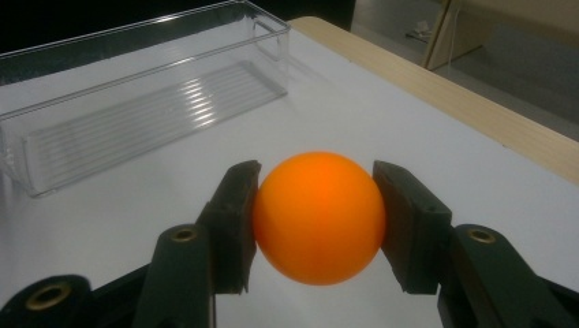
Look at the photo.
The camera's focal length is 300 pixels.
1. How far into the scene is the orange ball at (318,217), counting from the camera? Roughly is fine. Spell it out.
seven centimetres
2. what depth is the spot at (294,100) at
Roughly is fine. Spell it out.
thirty-two centimetres
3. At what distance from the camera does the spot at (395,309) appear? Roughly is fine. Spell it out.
eighteen centimetres
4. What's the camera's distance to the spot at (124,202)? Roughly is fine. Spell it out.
twenty-three centimetres
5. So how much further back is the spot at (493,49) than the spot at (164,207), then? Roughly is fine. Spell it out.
one hundred fifty-nine centimetres
